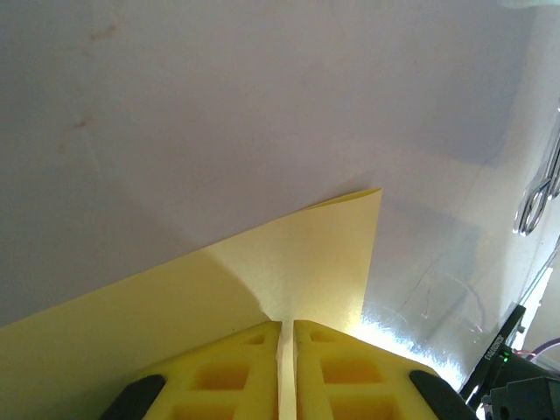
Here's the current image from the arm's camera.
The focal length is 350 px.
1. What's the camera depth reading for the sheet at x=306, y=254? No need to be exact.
9 cm
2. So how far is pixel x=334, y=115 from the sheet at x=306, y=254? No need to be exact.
4 cm
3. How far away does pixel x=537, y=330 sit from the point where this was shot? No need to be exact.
65 cm
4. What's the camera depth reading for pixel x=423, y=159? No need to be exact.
12 cm
